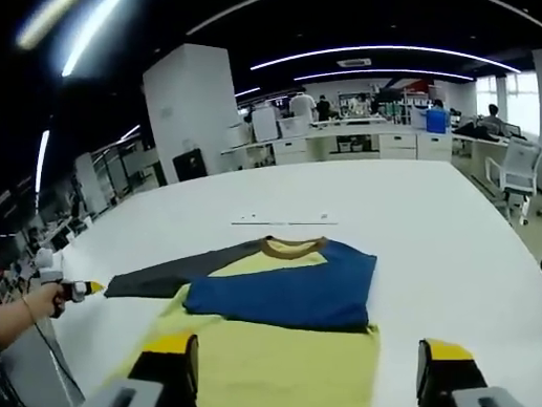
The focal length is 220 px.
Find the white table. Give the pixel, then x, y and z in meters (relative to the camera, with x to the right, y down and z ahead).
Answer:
(450, 231), at (0.370, 0.045, 0.348)

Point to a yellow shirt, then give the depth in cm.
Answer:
(272, 372), 20.1 cm

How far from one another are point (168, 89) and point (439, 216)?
11.000 ft

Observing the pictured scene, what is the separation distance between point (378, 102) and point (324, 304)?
6092 millimetres

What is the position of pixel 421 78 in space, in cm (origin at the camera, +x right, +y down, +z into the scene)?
(398.9, -381.2, 446.2)

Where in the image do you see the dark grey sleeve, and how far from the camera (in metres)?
[160,275], 0.452 metres

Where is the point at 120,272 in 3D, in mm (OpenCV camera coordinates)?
(-454, 176, 519)

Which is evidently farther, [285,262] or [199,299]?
[285,262]

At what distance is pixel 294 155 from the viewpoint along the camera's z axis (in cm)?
239.0

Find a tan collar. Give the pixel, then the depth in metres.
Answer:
(293, 247), 0.431 metres

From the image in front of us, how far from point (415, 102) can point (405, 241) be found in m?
5.82

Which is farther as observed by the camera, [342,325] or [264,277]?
[264,277]

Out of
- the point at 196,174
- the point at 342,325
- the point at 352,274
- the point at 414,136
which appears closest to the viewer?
the point at 342,325

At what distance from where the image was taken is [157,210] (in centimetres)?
99.3

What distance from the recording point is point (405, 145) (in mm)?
1866

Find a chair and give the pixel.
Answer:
(507, 168)

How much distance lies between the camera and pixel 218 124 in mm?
3088

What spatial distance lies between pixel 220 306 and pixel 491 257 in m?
0.49

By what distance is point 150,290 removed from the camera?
405 millimetres

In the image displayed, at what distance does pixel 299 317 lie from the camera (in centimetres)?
26.6

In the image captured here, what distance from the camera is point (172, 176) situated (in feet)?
10.07

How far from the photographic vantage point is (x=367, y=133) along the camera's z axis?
6.663 feet
